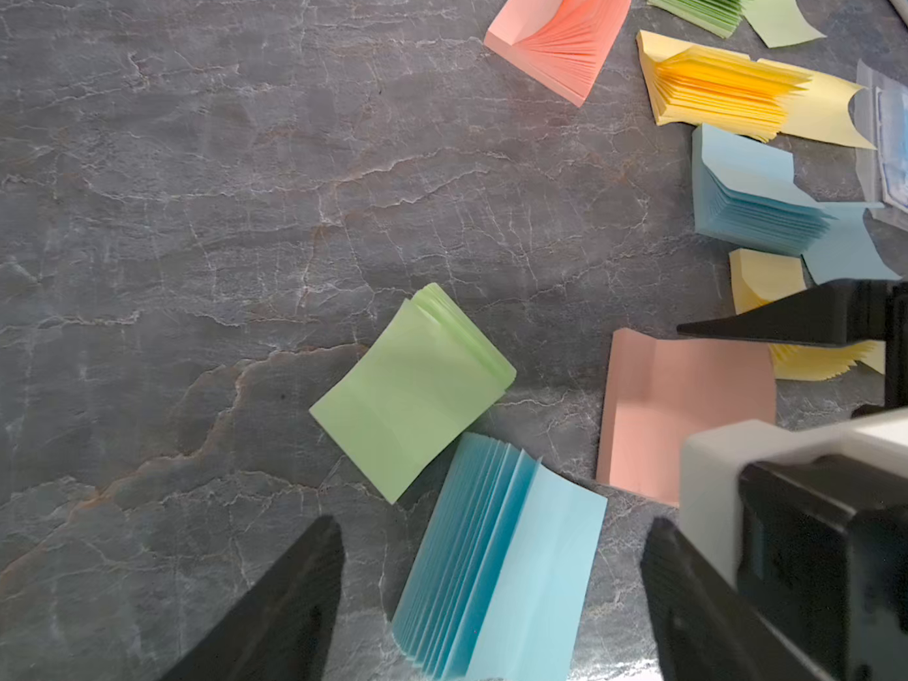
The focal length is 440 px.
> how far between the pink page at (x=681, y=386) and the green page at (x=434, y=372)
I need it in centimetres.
~14.7cm.
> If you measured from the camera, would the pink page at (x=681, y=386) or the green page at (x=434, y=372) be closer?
The green page.
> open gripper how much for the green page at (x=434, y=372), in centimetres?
~5.0cm.
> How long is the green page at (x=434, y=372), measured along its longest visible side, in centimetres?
~7.4cm.
